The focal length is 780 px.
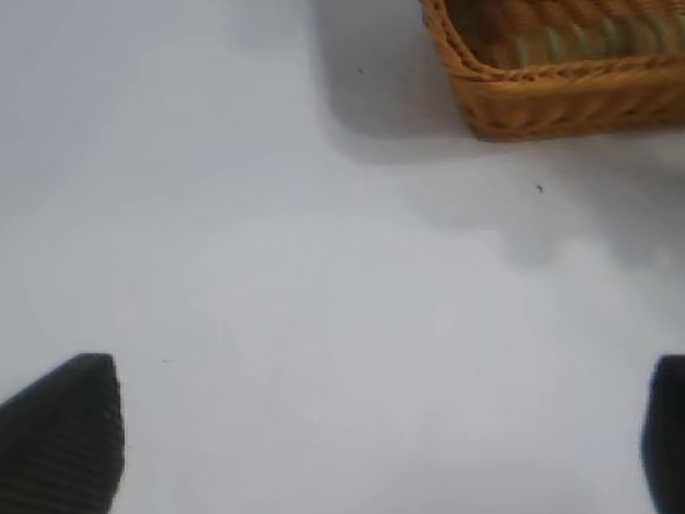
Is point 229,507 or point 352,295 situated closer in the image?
point 229,507

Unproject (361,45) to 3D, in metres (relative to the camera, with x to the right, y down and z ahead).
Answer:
(0.012, -0.133, 0.484)

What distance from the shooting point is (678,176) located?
0.417m

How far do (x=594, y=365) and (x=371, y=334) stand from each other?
0.104 metres

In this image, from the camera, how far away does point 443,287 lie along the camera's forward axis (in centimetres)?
38.2

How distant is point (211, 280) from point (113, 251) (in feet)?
0.176

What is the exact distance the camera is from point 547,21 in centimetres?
47.9

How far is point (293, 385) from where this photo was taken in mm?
356

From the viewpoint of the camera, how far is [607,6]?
48.5cm

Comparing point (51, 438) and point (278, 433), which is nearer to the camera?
point (51, 438)

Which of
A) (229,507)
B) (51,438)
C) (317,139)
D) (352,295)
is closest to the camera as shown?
(51,438)

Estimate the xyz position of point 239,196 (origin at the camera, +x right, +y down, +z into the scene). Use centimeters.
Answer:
(-5.5, -3.3, 41.8)

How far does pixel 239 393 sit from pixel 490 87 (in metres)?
0.184

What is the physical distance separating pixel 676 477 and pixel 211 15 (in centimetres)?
45.2

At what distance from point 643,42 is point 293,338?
28.3cm

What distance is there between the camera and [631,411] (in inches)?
13.54

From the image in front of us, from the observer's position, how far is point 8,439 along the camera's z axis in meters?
0.095

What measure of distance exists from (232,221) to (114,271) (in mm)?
62

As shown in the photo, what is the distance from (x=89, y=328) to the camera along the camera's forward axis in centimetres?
37.7

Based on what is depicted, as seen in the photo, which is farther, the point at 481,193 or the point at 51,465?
the point at 481,193

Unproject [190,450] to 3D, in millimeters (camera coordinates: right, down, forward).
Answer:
(-65, 83, 342)

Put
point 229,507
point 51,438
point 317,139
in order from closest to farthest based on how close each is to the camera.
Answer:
point 51,438 < point 229,507 < point 317,139

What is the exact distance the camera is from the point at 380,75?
46.8 cm
